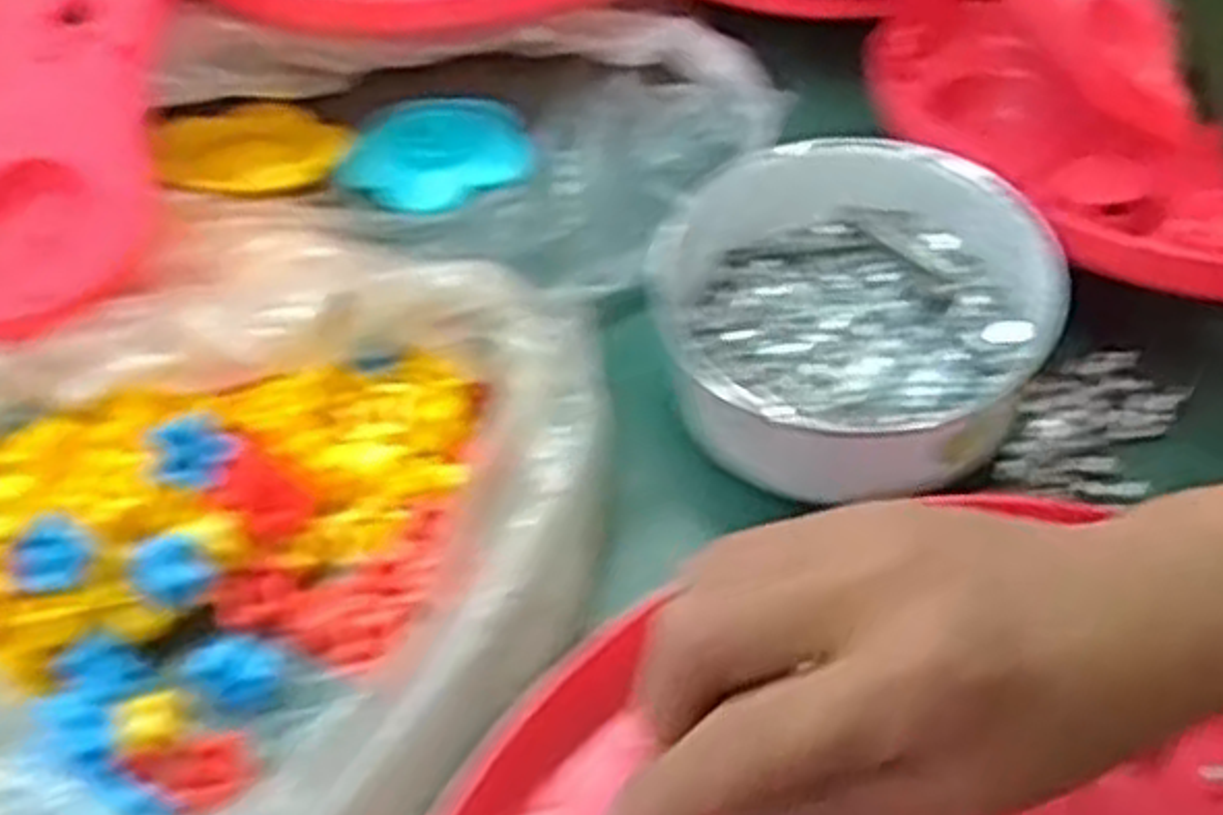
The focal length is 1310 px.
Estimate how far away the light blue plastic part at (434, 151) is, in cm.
60.5
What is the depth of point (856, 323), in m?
0.484
